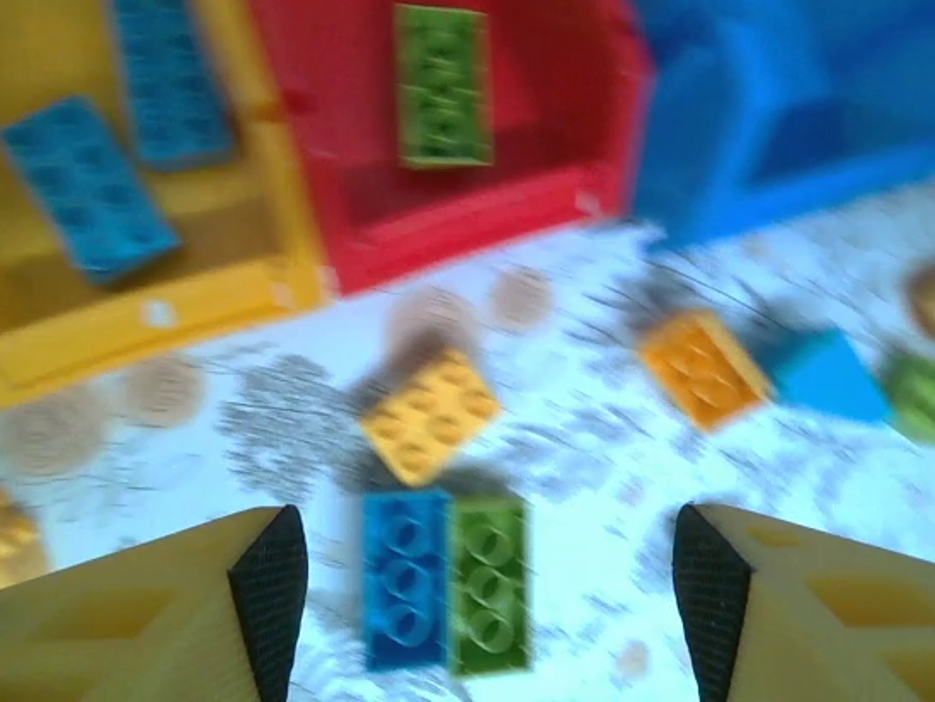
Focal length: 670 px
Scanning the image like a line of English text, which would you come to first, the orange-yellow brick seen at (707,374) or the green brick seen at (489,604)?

the green brick

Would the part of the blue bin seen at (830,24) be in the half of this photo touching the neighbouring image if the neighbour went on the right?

yes

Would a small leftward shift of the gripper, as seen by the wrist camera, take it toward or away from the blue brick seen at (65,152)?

toward

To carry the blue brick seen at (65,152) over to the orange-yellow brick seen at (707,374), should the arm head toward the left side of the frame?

no

